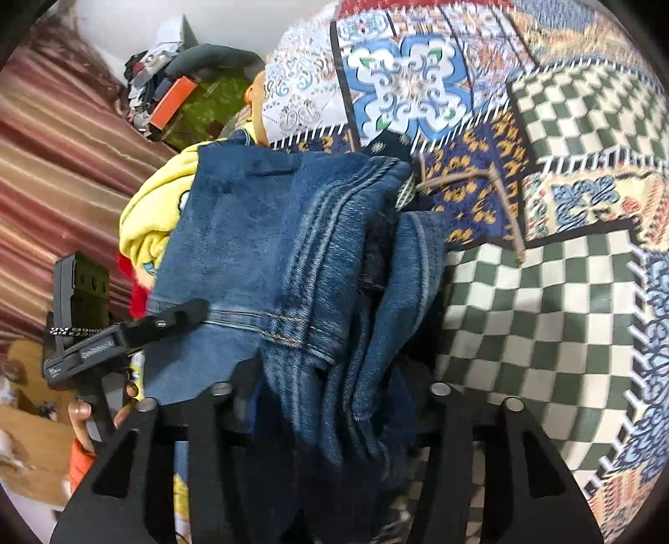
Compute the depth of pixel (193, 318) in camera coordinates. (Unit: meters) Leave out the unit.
0.159
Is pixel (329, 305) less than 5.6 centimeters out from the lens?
No
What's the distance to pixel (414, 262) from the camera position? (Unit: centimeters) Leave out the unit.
9.6
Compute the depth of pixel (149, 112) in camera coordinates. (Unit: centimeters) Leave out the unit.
82.5
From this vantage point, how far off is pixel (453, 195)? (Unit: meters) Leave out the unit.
0.144
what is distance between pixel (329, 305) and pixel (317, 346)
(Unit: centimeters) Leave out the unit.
1.5
